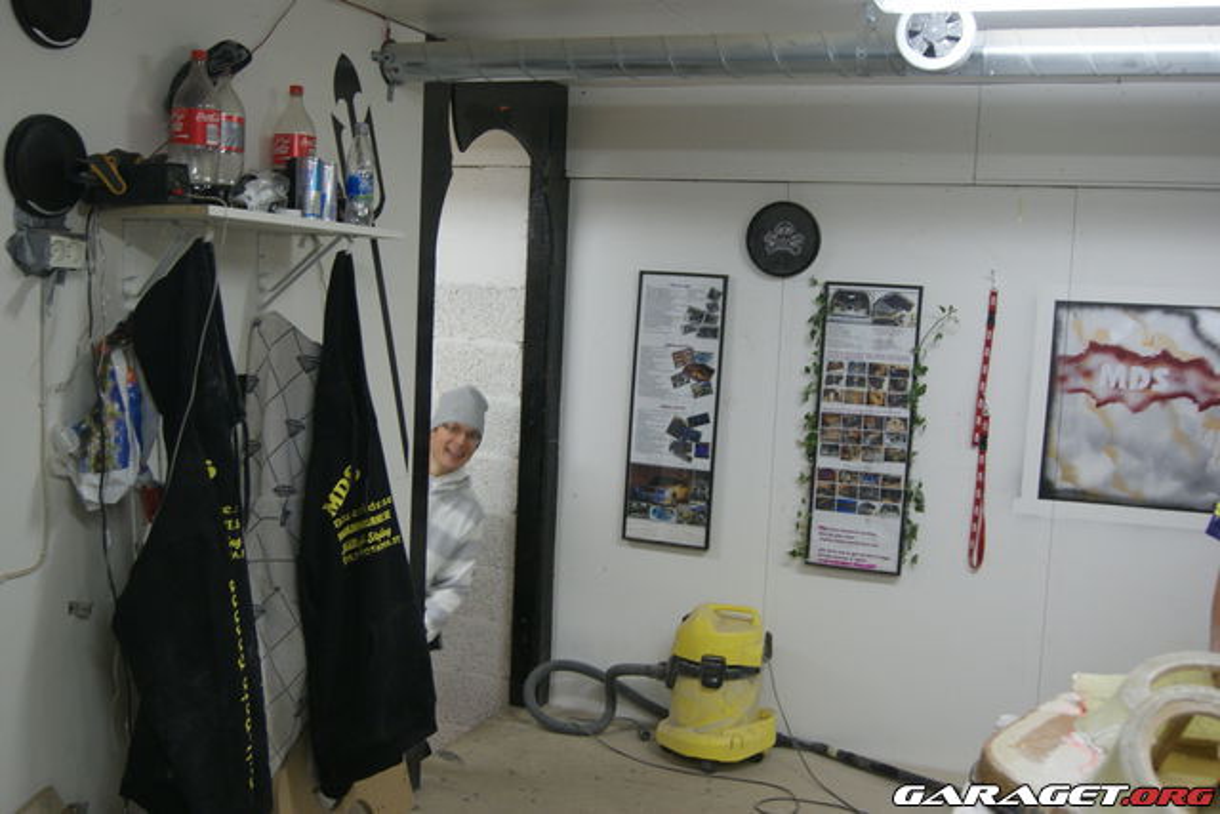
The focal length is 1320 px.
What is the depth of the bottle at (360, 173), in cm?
304.2
